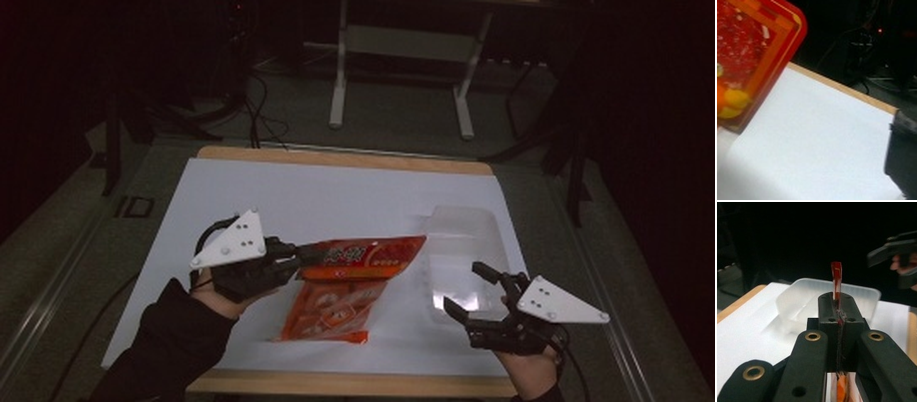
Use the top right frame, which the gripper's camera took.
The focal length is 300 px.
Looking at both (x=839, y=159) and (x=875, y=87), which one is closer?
(x=839, y=159)

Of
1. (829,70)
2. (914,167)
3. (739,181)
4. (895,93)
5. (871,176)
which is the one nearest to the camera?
(914,167)

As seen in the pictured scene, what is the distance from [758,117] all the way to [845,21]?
4.251 ft

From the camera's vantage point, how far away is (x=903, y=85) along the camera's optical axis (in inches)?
86.02

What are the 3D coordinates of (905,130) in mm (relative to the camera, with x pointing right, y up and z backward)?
(25, -9, -95)

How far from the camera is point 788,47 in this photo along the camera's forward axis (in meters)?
0.154

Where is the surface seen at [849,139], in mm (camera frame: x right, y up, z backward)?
(46, -60, -475)

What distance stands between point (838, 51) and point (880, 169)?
1.396 metres

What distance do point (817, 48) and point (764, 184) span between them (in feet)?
4.772

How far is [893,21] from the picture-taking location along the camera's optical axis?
224.4 cm

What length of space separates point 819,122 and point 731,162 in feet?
0.567

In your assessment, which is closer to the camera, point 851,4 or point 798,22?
point 798,22

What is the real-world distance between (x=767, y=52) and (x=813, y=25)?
158.5cm

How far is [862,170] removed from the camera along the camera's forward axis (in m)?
0.417

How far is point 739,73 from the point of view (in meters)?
0.164

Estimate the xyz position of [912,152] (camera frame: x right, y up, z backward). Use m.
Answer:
(0.026, -0.015, -0.092)

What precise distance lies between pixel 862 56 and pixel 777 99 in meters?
1.648

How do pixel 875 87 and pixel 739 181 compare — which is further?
pixel 875 87

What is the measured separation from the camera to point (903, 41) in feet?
7.355

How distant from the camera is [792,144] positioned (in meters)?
0.438

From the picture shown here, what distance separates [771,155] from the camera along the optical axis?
40.6 cm

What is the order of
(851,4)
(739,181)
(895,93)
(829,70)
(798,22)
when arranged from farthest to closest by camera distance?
(895,93) > (829,70) > (851,4) > (739,181) > (798,22)

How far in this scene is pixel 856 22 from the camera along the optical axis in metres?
1.699
